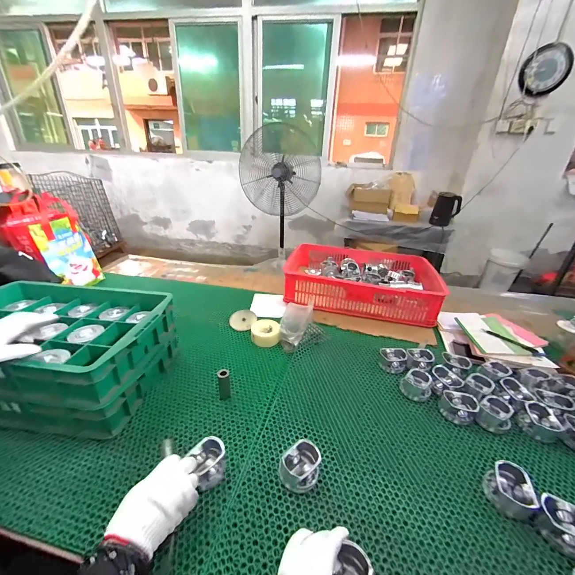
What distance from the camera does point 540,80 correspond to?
1.696 m

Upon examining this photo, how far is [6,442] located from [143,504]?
1.319ft

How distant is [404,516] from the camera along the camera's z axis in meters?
0.471

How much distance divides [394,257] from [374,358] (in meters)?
0.652

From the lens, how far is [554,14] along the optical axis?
156.7 centimetres

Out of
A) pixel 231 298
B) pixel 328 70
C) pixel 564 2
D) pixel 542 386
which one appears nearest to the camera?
pixel 542 386

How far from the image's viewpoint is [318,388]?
2.369ft

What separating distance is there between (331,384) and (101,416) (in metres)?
0.534

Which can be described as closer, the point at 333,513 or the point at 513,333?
the point at 333,513

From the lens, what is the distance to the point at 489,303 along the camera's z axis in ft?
3.959

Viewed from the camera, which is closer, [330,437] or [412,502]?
[412,502]

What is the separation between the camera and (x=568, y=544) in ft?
1.410

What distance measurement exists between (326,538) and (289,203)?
6.674 feet

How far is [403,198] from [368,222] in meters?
0.396

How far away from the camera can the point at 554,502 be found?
0.464 meters

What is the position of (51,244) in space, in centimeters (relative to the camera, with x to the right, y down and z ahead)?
(-89.6, -16.3, 102.3)

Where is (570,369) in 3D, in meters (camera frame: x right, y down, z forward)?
(0.788, 0.227, 0.752)

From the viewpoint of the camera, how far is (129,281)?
48.10 inches

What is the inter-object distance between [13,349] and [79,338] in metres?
0.155

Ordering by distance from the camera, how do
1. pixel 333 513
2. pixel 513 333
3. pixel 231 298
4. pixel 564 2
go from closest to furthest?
pixel 333 513, pixel 513 333, pixel 231 298, pixel 564 2

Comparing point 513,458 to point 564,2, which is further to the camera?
point 564,2

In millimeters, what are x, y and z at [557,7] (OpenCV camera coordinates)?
(1546, -1605, 1548)

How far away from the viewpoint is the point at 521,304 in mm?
1162
